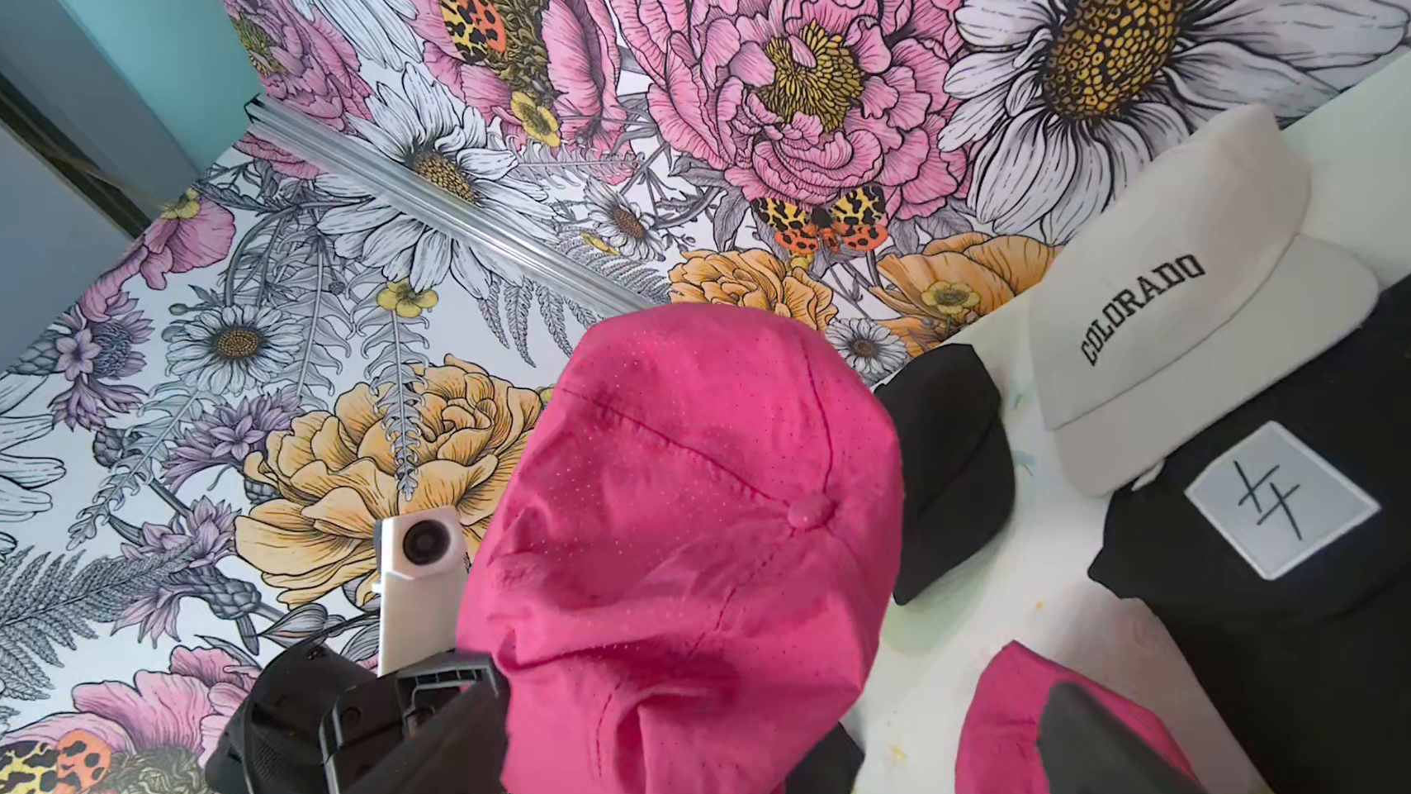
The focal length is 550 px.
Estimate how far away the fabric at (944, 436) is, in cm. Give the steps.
Physical size ≈ 19.2 cm
Edge pixels: (937, 348), (956, 564)
Size in the image = √((956 - 937)² + (564 - 348)²) = 217 px
Depth = focal length × physical size / size in the image = 550 × 19.2 / 217 = 48.7 cm
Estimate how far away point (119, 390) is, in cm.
61.6
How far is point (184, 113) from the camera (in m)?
1.055
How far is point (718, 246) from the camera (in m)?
0.691
